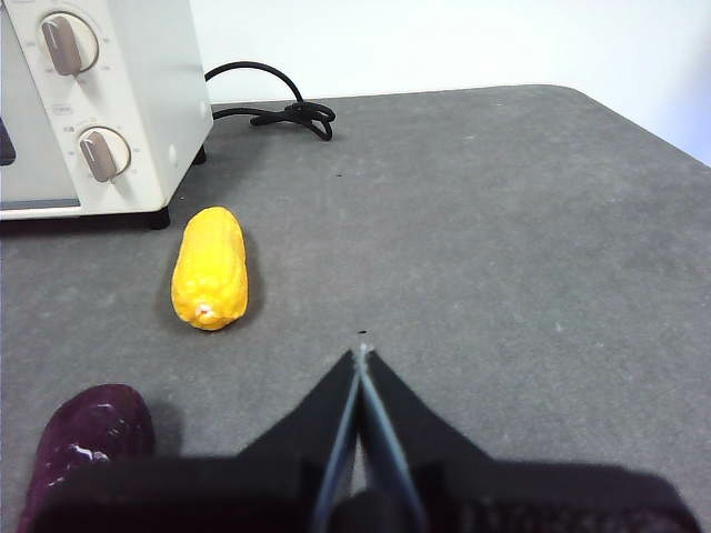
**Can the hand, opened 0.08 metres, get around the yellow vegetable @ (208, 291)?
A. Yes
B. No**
A

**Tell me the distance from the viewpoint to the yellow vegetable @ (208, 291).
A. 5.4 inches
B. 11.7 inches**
B

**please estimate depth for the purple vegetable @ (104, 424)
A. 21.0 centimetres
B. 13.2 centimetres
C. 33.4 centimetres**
A

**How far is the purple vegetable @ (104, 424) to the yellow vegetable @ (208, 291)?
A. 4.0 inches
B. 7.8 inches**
A

